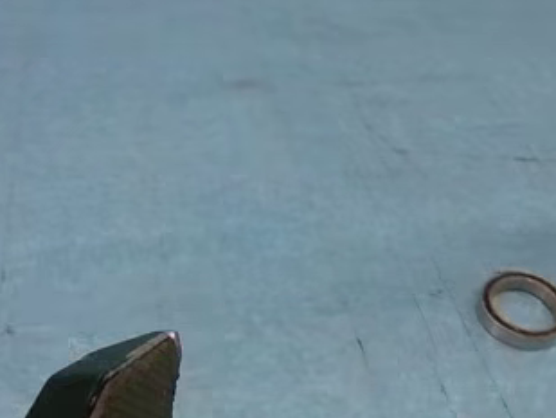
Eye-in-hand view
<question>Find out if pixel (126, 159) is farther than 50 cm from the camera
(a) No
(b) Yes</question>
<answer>(a) No</answer>
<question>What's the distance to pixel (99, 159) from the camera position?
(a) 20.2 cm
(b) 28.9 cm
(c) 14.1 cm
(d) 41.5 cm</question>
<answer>(a) 20.2 cm</answer>
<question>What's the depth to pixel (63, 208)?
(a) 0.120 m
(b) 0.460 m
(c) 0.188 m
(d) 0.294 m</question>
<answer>(c) 0.188 m</answer>
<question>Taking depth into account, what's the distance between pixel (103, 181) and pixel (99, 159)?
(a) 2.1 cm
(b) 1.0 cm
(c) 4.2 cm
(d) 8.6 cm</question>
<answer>(b) 1.0 cm</answer>
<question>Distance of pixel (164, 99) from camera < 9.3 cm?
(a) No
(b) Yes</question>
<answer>(a) No</answer>
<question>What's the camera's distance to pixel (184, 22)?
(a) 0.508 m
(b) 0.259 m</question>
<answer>(b) 0.259 m</answer>
